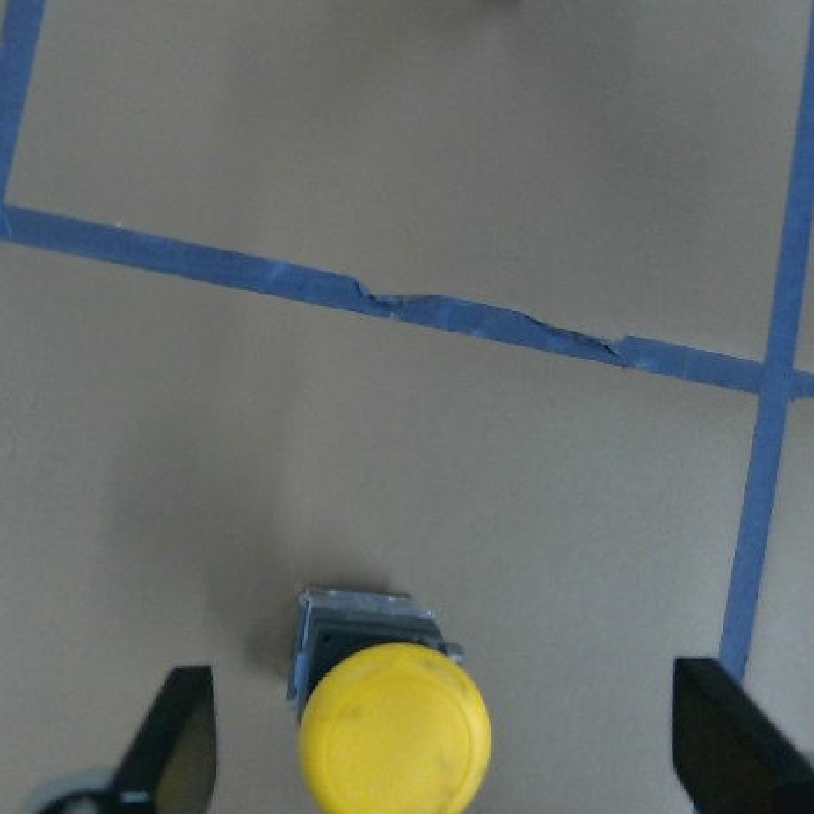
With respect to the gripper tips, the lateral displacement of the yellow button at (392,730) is 0.9 cm to the left.
